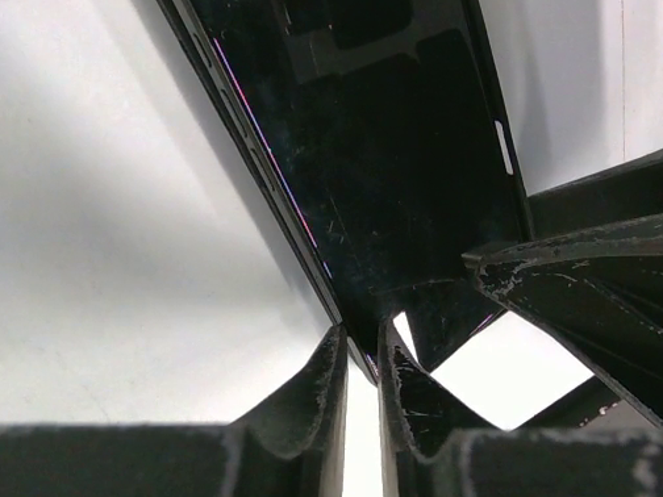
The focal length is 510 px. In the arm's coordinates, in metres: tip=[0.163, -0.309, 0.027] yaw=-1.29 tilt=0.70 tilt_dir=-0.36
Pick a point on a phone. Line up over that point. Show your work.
Phone: pixel (346, 69)
Spot straight below the gripper: (352, 320)
Offset right in the picture ~ -0.003 m
Offset up in the picture ~ 0.070 m
Picture right, in the arm's axes = (cos(yaw), sin(yaw)) = (cos(-1.29), sin(-1.29)) = (0.277, -0.961)
Picture up, in the arm's axes = (-sin(yaw), cos(yaw)) = (0.961, 0.277)
Move = offset right * picture right + offset up * picture up = -0.003 * (0.277, -0.961) + 0.070 * (0.961, 0.277) = (0.066, 0.022) m
Goal = tip + move = (0.163, -0.309) + (0.066, 0.022) = (0.229, -0.287) m
Length of the move = sqrt(0.066**2 + 0.022**2) = 0.070 m
Lined up to begin with (within 0.02 m)? 0.070 >= 0.02, so no
